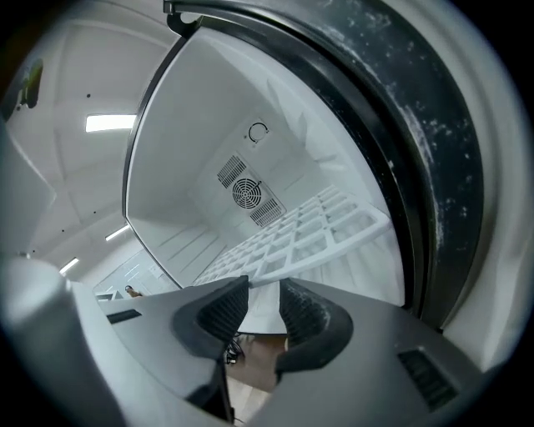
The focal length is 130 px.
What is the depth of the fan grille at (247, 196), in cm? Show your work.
Real span ≈ 8.1 cm
Edge pixels: (247, 178), (247, 208)
Span in pixels = 208 - 178 = 30 px
Depth = focal length × real span / span in pixels = 130 × 8.1 / 30 = 35.1 cm
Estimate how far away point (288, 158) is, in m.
0.259
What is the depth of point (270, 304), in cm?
29.3
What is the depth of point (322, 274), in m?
0.257
